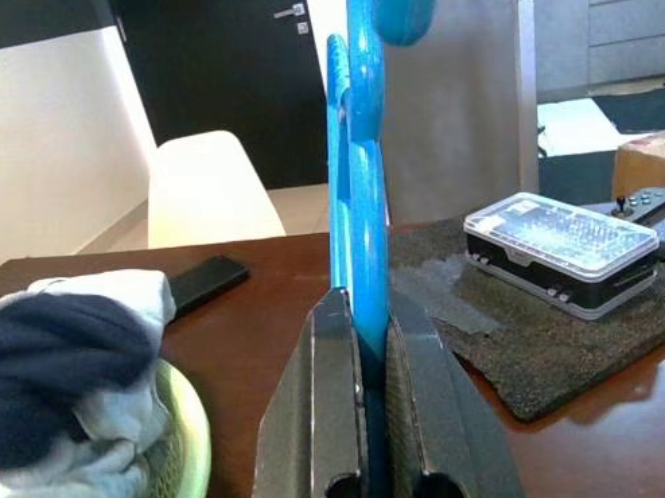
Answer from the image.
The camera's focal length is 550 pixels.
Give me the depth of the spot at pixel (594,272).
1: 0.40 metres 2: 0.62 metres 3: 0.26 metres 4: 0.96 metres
1: 0.40 metres
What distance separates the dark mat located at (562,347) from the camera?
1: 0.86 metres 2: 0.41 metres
2: 0.41 metres
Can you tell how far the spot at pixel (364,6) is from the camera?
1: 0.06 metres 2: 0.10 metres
2: 0.10 metres
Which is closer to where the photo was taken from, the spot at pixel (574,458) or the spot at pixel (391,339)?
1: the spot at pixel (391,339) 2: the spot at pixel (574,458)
1: the spot at pixel (391,339)
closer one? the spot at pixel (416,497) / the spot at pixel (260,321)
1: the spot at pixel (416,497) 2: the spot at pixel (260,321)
1: the spot at pixel (416,497)
